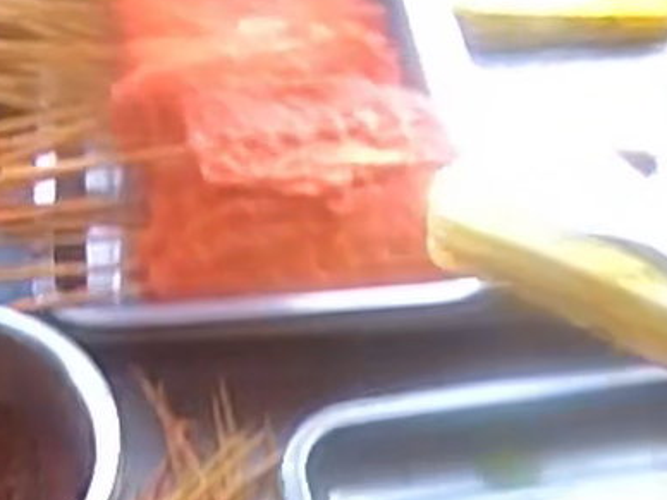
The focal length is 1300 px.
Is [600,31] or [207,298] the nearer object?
[207,298]

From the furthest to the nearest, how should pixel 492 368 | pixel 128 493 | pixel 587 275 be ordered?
pixel 492 368, pixel 128 493, pixel 587 275

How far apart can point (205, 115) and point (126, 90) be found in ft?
0.163

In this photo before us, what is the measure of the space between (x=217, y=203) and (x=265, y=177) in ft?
0.101

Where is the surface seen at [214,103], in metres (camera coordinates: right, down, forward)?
(-0.068, -0.083, 0.739)

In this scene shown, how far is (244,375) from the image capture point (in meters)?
0.746

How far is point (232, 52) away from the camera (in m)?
0.768

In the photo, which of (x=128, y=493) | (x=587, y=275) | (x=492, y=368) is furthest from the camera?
(x=492, y=368)

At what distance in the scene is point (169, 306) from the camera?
694mm

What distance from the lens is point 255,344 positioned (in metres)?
0.750

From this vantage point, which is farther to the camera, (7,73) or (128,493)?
(7,73)

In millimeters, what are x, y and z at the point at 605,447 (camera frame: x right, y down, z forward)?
(147, 107, 712)

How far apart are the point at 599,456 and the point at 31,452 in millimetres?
302

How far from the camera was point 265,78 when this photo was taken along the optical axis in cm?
76.4

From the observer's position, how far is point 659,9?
0.922 meters

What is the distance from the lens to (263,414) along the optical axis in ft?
2.411

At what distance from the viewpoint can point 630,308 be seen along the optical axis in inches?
20.24

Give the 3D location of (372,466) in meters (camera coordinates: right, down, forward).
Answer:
(0.021, 0.116, 0.695)

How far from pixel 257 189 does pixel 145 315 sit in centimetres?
9.2

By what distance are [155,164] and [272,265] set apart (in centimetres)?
9.0

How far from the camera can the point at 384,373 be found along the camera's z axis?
758 mm

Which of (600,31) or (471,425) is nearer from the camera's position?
(471,425)

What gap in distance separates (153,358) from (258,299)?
8.1cm
